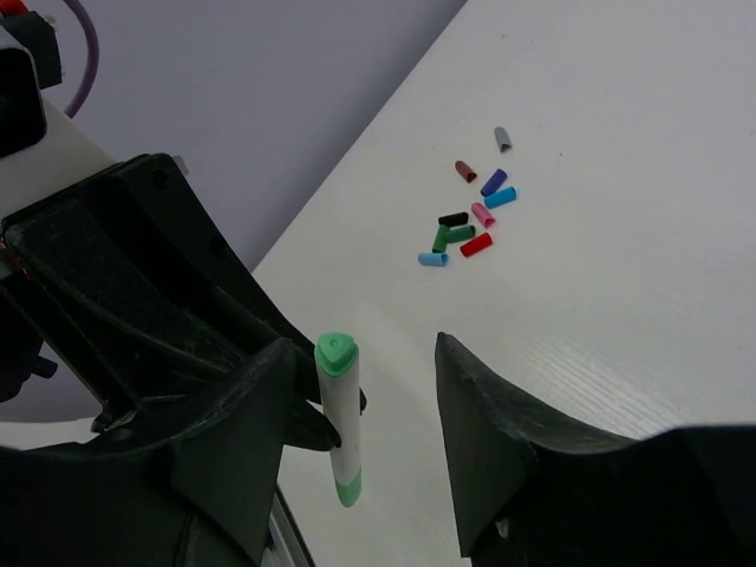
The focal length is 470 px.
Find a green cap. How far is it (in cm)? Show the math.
Pixel: (337, 351)
Edge pixels: (319, 338), (351, 366)
Size in the image = sqrt((351 - 319)^2 + (366 - 338)^2) = 43 px
Actual size: about 1.2 cm
Distance = focal length * actual size / size in the image = 470 * 1.2 / 43 = 13.1 cm
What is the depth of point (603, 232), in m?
0.378
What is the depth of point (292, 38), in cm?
61.8
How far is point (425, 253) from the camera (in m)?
0.485
